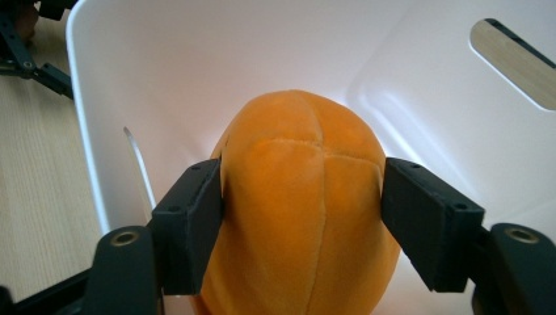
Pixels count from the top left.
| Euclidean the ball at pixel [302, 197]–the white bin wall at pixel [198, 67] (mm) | 139 |
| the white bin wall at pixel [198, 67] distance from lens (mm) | 186 |
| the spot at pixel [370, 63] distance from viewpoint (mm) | 265 |
